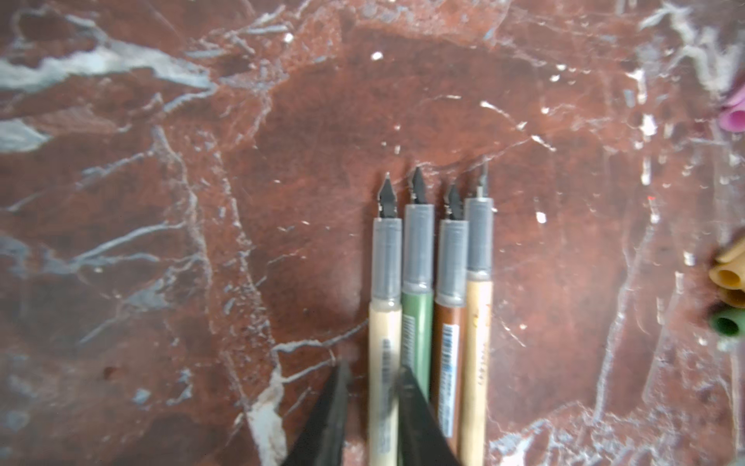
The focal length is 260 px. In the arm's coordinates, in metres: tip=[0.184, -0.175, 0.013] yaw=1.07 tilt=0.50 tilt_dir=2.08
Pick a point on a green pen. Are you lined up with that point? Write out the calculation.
Green pen: pixel (417, 322)
Going straight down, the gripper lands at: (366, 378)
Offset right in the picture ≈ 0.019 m
Offset up in the picture ≈ 0.020 m
Picture right, in the arm's axes = (cos(yaw), sin(yaw)) = (cos(1.07), sin(1.07)) = (0.480, 0.877)
Picture up, in the arm's axes = (-sin(yaw), cos(yaw)) = (-0.877, 0.480)
Move = offset right * picture right + offset up * picture up = 0.019 * (0.480, 0.877) + 0.020 * (-0.877, 0.480) = (-0.008, 0.026) m
Goal = tip + move = (0.184, -0.175) + (-0.008, 0.026) = (0.176, -0.149) m
Distance to move = sqrt((-0.008)^2 + 0.026^2) = 0.027 m
Lined up (within 0.02 m)? 0.027 >= 0.02, so no
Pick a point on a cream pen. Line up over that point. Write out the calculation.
Cream pen: pixel (385, 322)
Going straight down, the gripper lands at: (366, 378)
Offset right in the picture ≈ 0.006 m
Offset up in the picture ≈ 0.020 m
Picture right, in the arm's axes = (cos(yaw), sin(yaw)) = (cos(1.07), sin(1.07)) = (0.480, 0.877)
Picture up, in the arm's axes = (-sin(yaw), cos(yaw)) = (-0.877, 0.480)
Move = offset right * picture right + offset up * picture up = 0.006 * (0.480, 0.877) + 0.020 * (-0.877, 0.480) = (-0.015, 0.015) m
Goal = tip + move = (0.184, -0.175) + (-0.015, 0.015) = (0.169, -0.160) m
Distance to move = sqrt((-0.015)^2 + 0.015^2) = 0.021 m
Lined up before the move (within 0.02 m)? 0.021 >= 0.02, so no
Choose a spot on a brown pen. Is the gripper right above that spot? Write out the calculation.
Brown pen: pixel (449, 343)
Going straight down, the gripper lands at: (366, 378)
Offset right in the picture ≈ 0.033 m
Offset up in the picture ≈ 0.010 m
Picture right, in the arm's axes = (cos(yaw), sin(yaw)) = (cos(1.07), sin(1.07)) = (0.480, 0.877)
Picture up, in the arm's axes = (-sin(yaw), cos(yaw)) = (-0.877, 0.480)
Move = offset right * picture right + offset up * picture up = 0.033 * (0.480, 0.877) + 0.010 * (-0.877, 0.480) = (0.007, 0.034) m
Goal = tip + move = (0.184, -0.175) + (0.007, 0.034) = (0.191, -0.141) m
Distance to move = sqrt(0.007^2 + 0.034^2) = 0.035 m
Lined up (within 0.02 m)? 0.035 >= 0.02, so no
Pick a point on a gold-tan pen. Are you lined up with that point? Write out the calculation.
Gold-tan pen: pixel (477, 343)
Going straight down, the gripper lands at: (366, 378)
Offset right in the picture ≈ 0.045 m
Offset up in the picture ≈ 0.009 m
Picture right, in the arm's axes = (cos(yaw), sin(yaw)) = (cos(1.07), sin(1.07)) = (0.480, 0.877)
Picture up, in the arm's axes = (-sin(yaw), cos(yaw)) = (-0.877, 0.480)
Move = offset right * picture right + offset up * picture up = 0.045 * (0.480, 0.877) + 0.009 * (-0.877, 0.480) = (0.014, 0.044) m
Goal = tip + move = (0.184, -0.175) + (0.014, 0.044) = (0.198, -0.131) m
Distance to move = sqrt(0.014^2 + 0.044^2) = 0.046 m
Lined up (within 0.02 m)? 0.046 >= 0.02, so no
